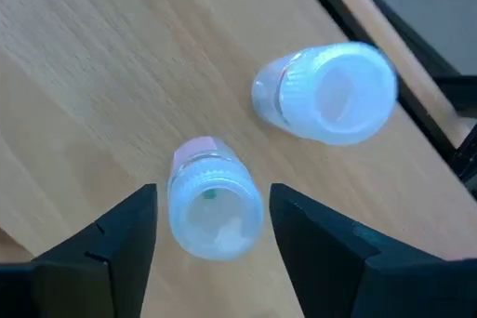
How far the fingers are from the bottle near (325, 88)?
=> 0.05 meters
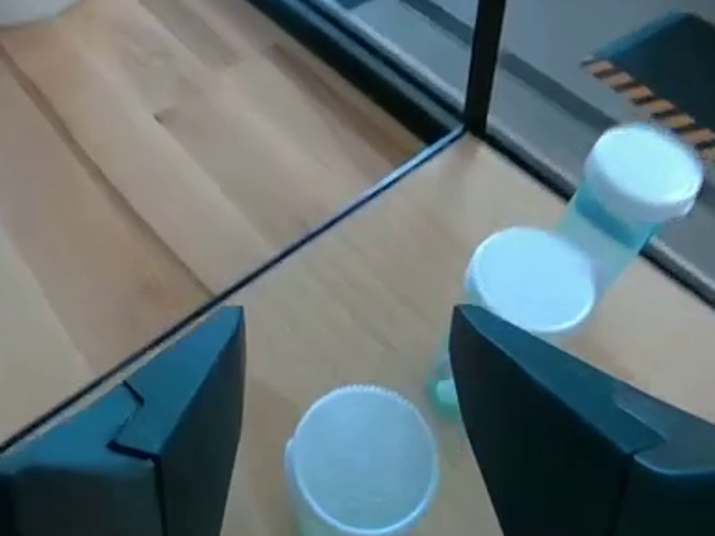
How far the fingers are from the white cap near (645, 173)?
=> 0.09 meters
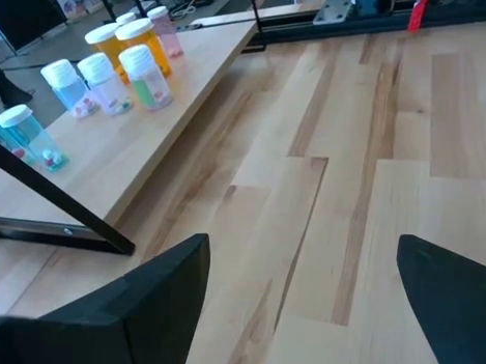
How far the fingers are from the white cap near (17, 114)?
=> 0.32 meters
